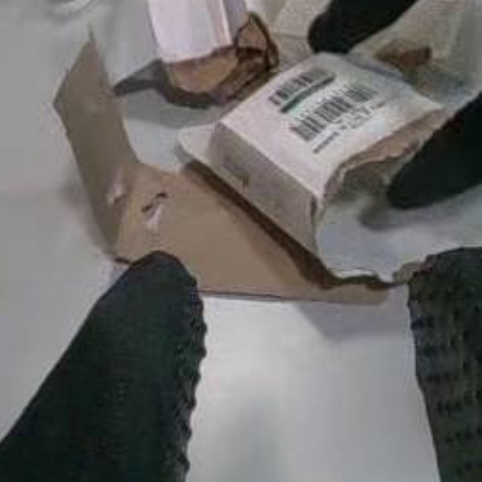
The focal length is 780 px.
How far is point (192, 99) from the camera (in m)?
0.335
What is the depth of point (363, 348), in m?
0.246
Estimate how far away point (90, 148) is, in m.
0.274
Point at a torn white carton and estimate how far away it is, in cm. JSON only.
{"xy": [310, 148], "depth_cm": 26.1}
